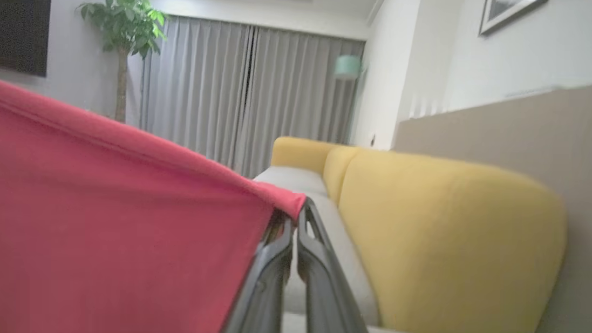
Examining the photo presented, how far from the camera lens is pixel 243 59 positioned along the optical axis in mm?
3647

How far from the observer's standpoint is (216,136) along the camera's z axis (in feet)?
12.35

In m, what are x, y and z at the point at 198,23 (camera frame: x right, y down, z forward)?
(-1.304, -1.907, 3.628)

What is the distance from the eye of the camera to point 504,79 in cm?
119.4

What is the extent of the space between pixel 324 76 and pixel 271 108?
822 millimetres

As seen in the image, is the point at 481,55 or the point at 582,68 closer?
the point at 582,68

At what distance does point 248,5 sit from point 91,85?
82.40 inches

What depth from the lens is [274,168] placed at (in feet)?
8.56

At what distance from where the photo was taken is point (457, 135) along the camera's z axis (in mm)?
1046

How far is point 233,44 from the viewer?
3634 mm

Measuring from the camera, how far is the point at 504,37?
124.6 cm

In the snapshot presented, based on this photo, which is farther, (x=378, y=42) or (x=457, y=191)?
(x=378, y=42)

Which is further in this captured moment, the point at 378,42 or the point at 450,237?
the point at 378,42

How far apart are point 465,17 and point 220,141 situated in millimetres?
3040

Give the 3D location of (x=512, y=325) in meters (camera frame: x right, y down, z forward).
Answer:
(0.440, 0.320, 0.504)

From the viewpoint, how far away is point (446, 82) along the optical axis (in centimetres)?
172.6

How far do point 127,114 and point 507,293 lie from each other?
3.96 meters
